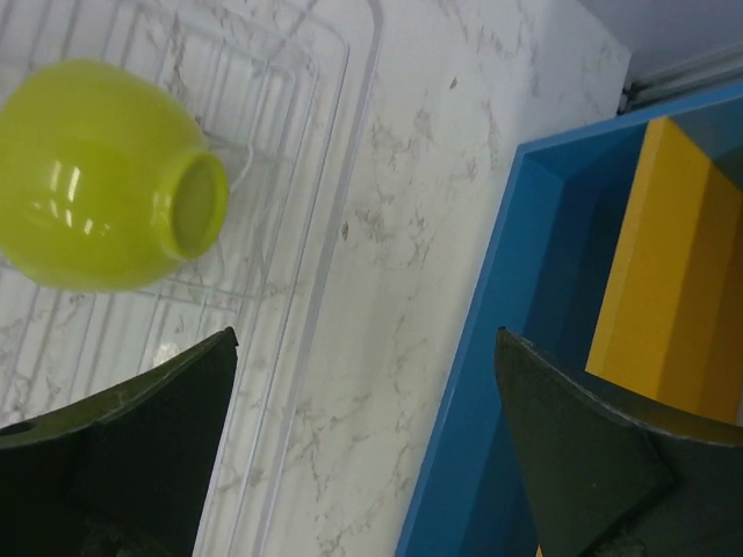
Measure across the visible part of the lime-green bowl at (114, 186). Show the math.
Physical size ≈ 9.7 cm
Edges: (113, 67), (113, 290)
Apparent size = 290 − 67 = 223 px
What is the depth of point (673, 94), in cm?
53.4
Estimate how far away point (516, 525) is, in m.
0.45
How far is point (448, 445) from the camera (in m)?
0.41
